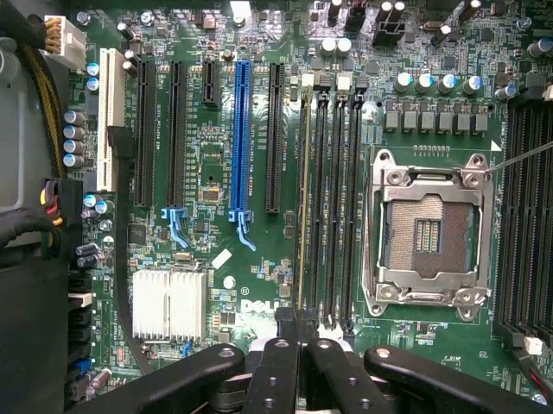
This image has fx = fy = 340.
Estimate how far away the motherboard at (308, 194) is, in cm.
21.0
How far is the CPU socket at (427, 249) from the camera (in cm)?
20.5
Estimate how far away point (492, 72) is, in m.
0.201
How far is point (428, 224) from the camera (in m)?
0.205
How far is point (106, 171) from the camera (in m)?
0.202
